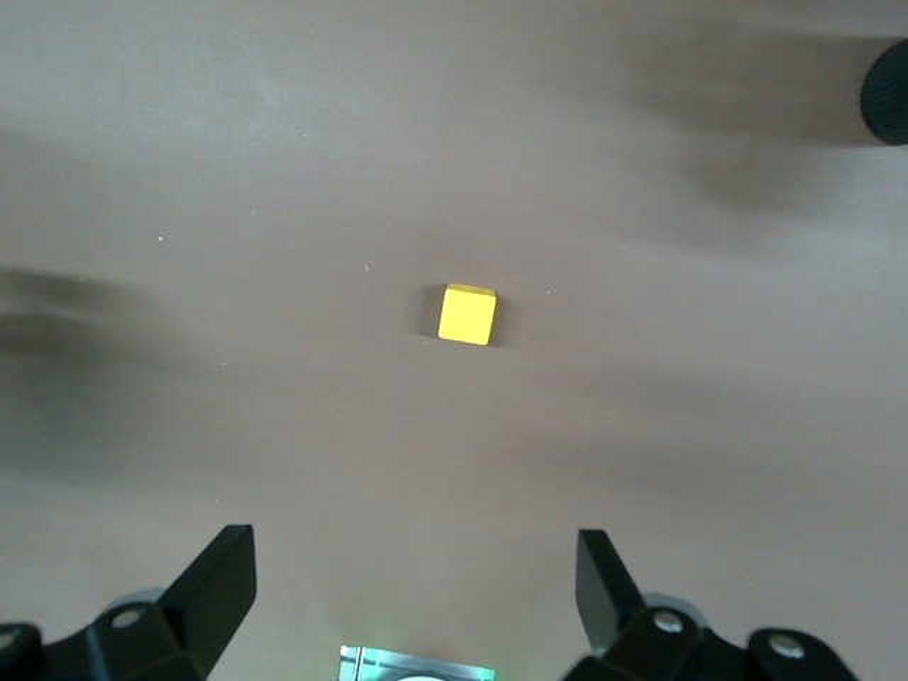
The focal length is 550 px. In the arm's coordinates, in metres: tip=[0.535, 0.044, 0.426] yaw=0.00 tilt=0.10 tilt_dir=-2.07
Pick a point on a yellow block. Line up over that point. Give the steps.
Yellow block: at (468, 308)
Going straight down, the gripper lands at: (460, 325)
Offset right in the image ~ 0.008 m
Offset up in the image ~ 0.016 m
Image right, in the arm's axes = (cos(yaw), sin(yaw)) = (cos(0.00), sin(0.00)) = (1.000, 0.000)
Image up, in the arm's axes = (-sin(yaw), cos(yaw)) = (0.000, 1.000)
Move = offset right * image right + offset up * image up = 0.008 * (1.000, 0.000) + 0.016 * (0.000, 1.000) = (0.008, 0.016) m
Target = tip + move = (0.535, 0.044) + (0.008, 0.016) = (0.543, 0.060) m
Distance to move = sqrt(0.008**2 + 0.016**2) = 0.018 m
Already lined up (within 0.02 m)? 0.018 < 0.02, so yes
